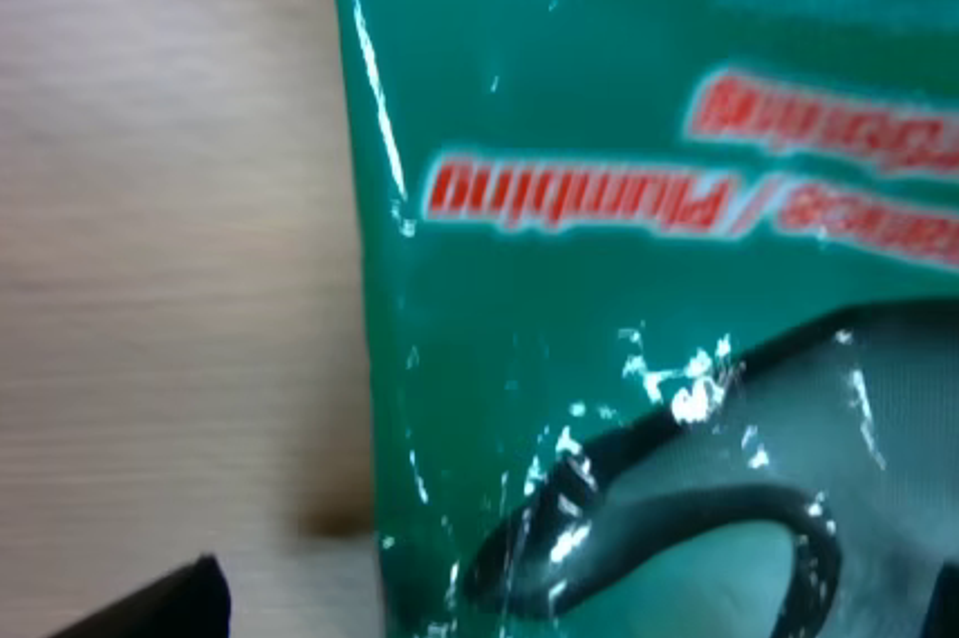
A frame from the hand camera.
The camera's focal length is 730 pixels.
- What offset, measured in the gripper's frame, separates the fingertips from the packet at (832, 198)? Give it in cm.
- Right 3.2 centimetres, up 4.9 centimetres, forward 1.8 centimetres
